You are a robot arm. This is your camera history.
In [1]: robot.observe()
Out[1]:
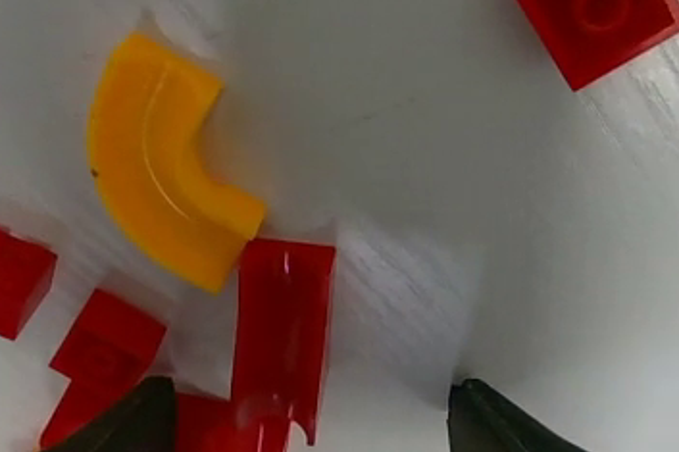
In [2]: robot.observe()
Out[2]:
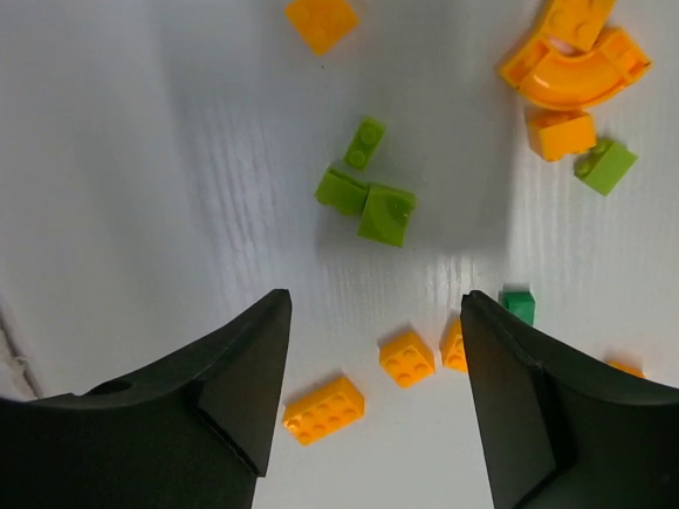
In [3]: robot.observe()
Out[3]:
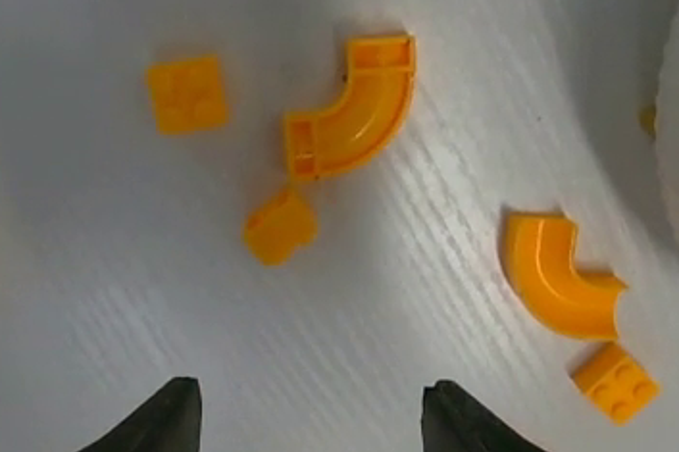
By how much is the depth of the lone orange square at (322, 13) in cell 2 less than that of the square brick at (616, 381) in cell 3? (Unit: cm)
7.4 cm
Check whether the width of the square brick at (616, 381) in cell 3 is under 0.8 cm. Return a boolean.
false
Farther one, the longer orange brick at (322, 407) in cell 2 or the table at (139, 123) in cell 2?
the longer orange brick
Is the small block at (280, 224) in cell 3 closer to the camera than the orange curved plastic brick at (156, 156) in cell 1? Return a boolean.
false
